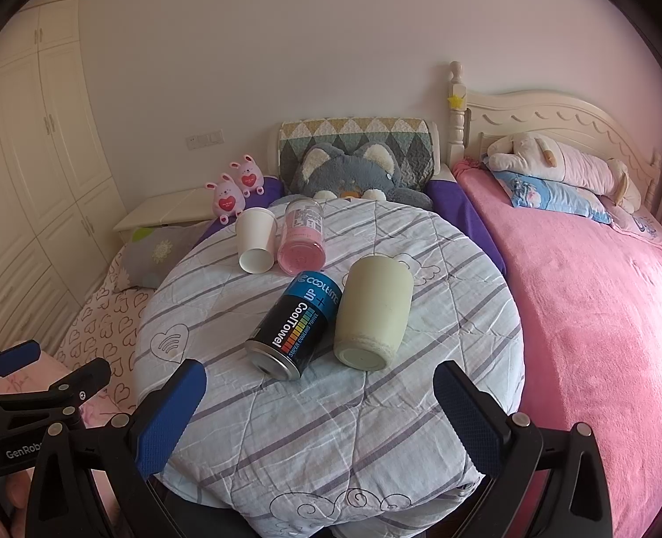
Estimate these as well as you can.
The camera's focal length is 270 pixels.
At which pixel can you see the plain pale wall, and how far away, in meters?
x=279, y=62, 1.006 m
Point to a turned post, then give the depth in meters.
x=455, y=115, 0.998 m
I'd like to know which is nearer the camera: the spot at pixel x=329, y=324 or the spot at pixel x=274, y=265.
the spot at pixel x=329, y=324
